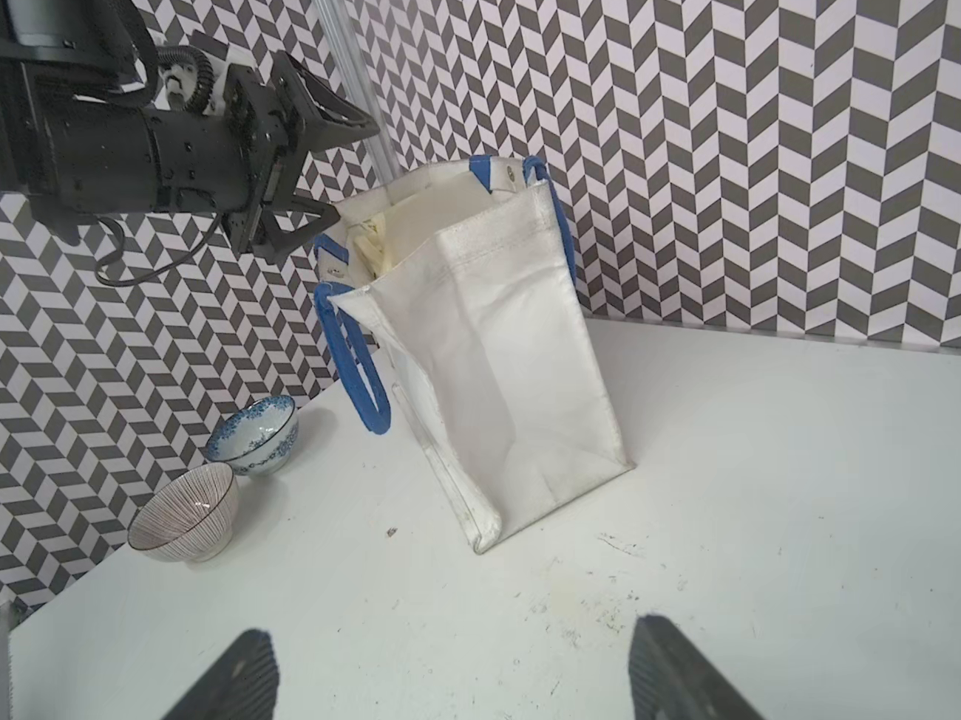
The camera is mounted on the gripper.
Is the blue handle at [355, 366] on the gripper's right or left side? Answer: left
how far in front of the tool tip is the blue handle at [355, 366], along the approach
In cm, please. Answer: 28.1 centimeters
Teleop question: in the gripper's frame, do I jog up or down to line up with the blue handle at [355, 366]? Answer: down
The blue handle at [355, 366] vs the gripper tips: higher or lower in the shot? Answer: higher
